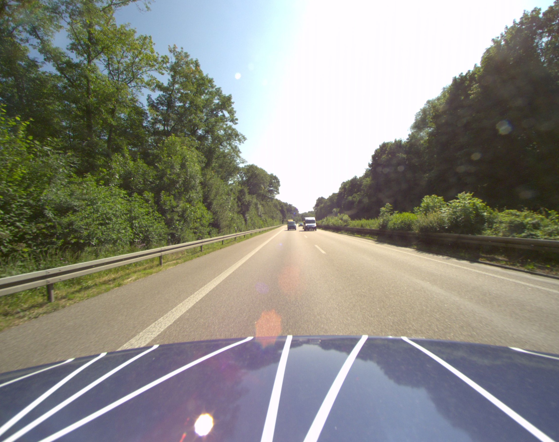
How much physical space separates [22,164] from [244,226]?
25.9 meters

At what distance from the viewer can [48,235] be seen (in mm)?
7479

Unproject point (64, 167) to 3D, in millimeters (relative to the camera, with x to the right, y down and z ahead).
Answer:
(-7519, -1887, 8266)

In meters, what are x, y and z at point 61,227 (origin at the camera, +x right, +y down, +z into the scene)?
(-7.00, 0.22, 7.57)

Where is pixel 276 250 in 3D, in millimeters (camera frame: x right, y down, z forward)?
(-145, 1788, 13597)

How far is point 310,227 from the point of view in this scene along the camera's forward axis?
40.8 meters

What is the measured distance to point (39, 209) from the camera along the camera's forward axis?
748 cm

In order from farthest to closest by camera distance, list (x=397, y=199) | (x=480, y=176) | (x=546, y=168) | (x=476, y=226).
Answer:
(x=397, y=199)
(x=480, y=176)
(x=546, y=168)
(x=476, y=226)

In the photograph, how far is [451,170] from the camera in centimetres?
2909

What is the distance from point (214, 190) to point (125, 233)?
486 inches

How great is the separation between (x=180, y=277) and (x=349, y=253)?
7.72 m

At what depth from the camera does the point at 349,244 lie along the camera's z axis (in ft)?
50.1

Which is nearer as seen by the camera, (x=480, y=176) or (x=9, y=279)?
(x=9, y=279)

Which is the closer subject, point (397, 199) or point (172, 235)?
point (172, 235)

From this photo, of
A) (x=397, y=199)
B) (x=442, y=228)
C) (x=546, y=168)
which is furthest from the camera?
(x=397, y=199)

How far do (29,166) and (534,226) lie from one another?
16429 mm

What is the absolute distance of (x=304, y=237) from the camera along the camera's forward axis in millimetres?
23676

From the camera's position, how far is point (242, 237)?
2667 centimetres

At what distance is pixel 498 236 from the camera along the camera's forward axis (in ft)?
25.1

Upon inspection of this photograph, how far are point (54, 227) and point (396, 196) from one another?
167 feet

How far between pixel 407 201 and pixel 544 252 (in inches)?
1746

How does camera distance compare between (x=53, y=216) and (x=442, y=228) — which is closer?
(x=53, y=216)

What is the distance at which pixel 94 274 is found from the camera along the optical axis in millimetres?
5912
